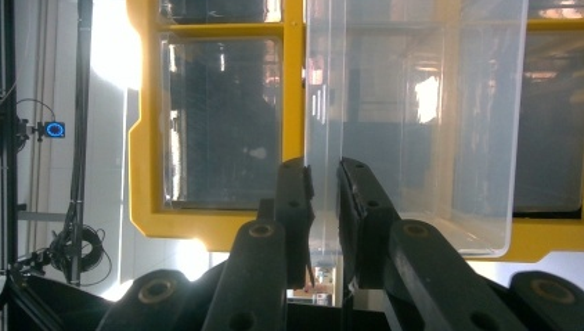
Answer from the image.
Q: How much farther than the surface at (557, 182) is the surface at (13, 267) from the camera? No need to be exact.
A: Approx. 1.3 metres
